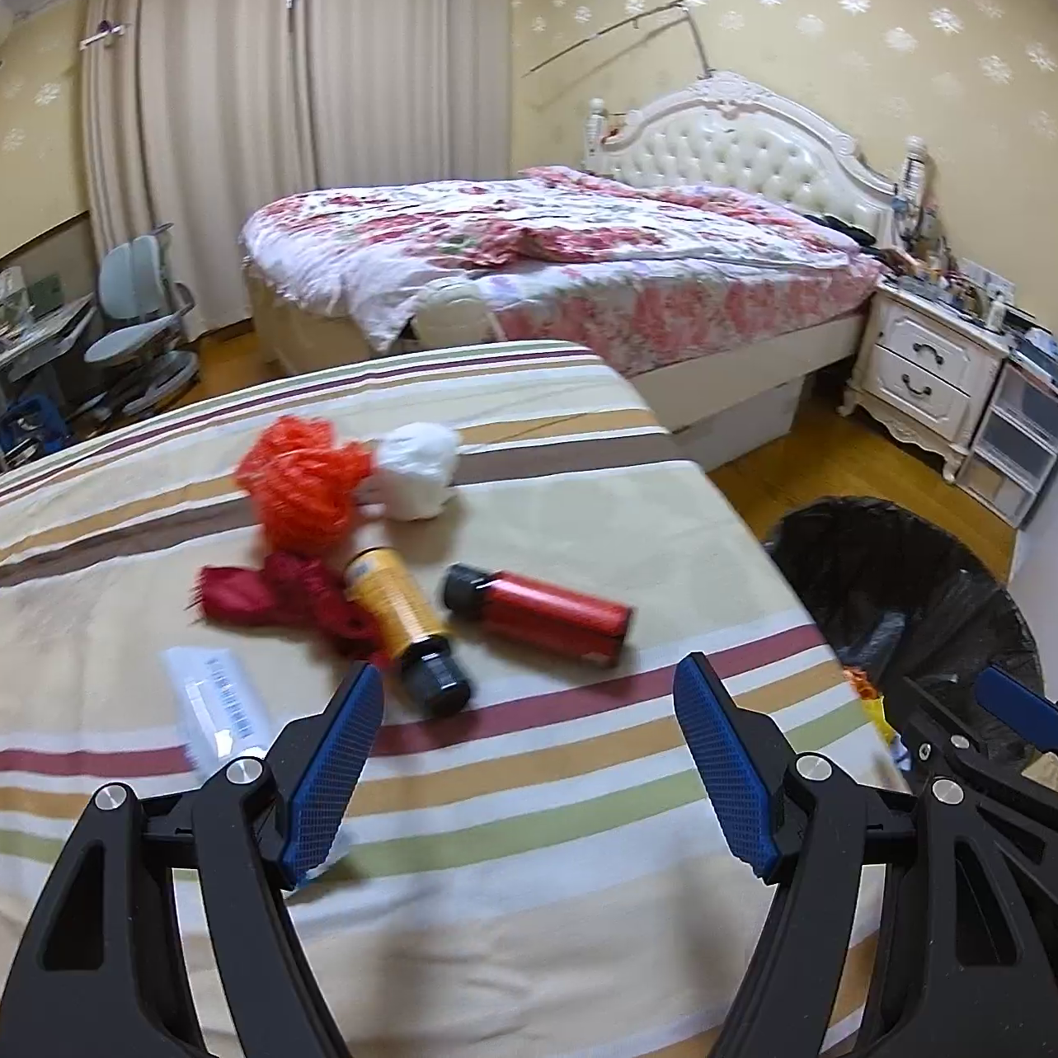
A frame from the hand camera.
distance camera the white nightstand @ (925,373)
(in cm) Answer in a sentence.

Measured from the camera, the white nightstand @ (925,373) is 123 centimeters away.

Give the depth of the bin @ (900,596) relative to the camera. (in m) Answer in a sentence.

Looking through the camera, the bin @ (900,596) is about 0.36 meters away.

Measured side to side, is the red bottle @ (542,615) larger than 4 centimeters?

no

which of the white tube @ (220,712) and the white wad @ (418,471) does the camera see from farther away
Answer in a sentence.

Of the white tube @ (220,712) and the white wad @ (418,471), the one farther from the camera is the white wad.

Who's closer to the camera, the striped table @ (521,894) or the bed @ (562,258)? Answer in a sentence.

For the striped table @ (521,894) versus the bed @ (562,258), closer to the camera is the striped table.

